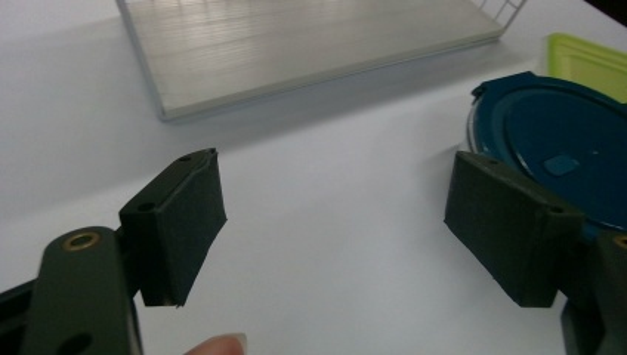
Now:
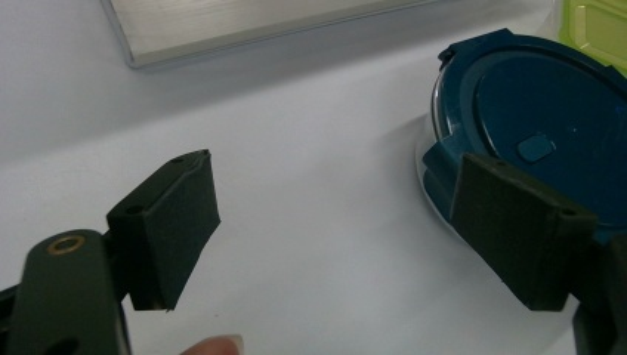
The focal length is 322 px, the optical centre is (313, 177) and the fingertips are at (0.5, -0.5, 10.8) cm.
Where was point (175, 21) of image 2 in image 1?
[201, 80]
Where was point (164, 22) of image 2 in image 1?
[192, 82]
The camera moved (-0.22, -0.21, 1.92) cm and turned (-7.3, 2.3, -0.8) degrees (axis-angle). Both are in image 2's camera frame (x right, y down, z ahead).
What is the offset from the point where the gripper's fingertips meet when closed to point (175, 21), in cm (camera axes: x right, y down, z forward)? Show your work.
Match in image 1: (201, 80)
Lens distortion: small
Corrected for the turn = (201, 80) rotated by (7.3, -2.3, 0.8) degrees = (182, 29)
Parallax in y = 29 - 21 = 8 px, too small to triangulate
Depth by eye ≈ 23.2 cm
Right of the camera ≈ -10.1 cm
Down from the camera ≈ -11.4 cm
Offset = (right, down, depth) - fingertips = (-10.1, -11.4, 23.2) - (0.5, -0.5, 10.8) = (-10.6, -10.9, 12.4) cm
If I closed now, would that point be between the fingertips? no
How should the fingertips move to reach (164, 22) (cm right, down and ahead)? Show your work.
Match in image 1: (192, 82)
Lens distortion: small
Corrected for the turn = (192, 82) rotated by (7.3, -2.3, 0.8) degrees = (172, 31)
Parallax in y = 31 - 22 = 9 px, too small to triangulate
Depth by eye ≈ 22.9 cm
Right of the camera = (x - centre x) × depth / focal length = (164 - 313) × 22.9 / 322 = -10.6 cm
Down from the camera = (y - centre y) × depth / focal length = (22 - 177) × 22.9 / 322 = -11.0 cm
Offset = (right, down, depth) - fingertips = (-10.6, -11.0, 22.9) - (0.5, -0.5, 10.8) = (-11.1, -10.5, 12.1) cm
If I closed now, would that point be between the fingertips? no
